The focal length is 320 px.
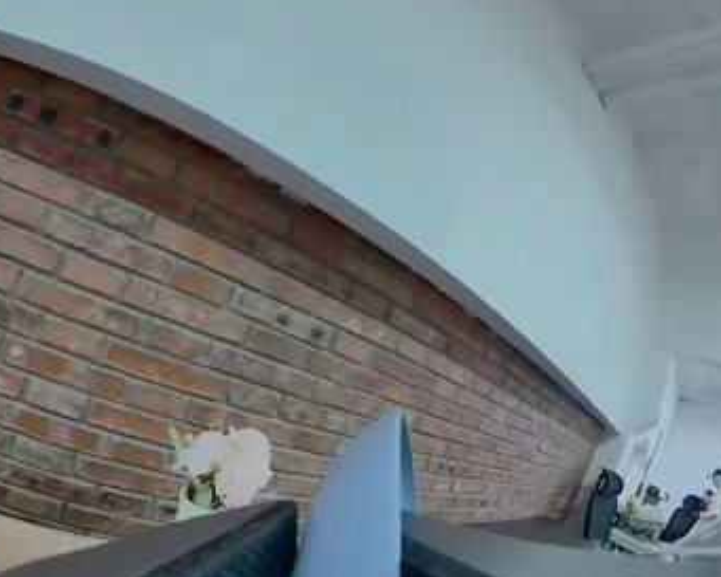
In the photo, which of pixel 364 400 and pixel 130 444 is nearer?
pixel 130 444

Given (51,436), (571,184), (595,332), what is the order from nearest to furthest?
1. (51,436)
2. (571,184)
3. (595,332)

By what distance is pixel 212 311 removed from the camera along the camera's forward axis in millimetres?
574

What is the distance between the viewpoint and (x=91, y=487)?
0.414 metres

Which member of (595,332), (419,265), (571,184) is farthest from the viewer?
(595,332)

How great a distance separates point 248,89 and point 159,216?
27.2cm

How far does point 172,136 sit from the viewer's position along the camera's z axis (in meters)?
0.536

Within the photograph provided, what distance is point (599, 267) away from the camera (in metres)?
1.209

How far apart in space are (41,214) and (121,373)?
32.8cm

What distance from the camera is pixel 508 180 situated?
0.827 metres

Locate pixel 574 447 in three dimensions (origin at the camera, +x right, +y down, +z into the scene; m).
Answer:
(1.366, 0.919, 1.685)

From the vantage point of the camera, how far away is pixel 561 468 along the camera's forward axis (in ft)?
5.281

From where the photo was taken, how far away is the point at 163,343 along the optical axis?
51.9cm

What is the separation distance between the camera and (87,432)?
1.391 feet

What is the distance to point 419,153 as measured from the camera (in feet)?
2.165

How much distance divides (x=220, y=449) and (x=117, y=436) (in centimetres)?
34.9

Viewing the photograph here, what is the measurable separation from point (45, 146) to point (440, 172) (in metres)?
0.776

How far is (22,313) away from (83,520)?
442 millimetres

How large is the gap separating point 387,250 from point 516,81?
0.671 metres

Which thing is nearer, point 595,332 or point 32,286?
point 32,286

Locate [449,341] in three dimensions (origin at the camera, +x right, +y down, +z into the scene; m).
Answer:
(0.269, 0.154, 0.951)

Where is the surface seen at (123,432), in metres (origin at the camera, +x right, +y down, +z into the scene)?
(-0.448, 0.262, 0.463)
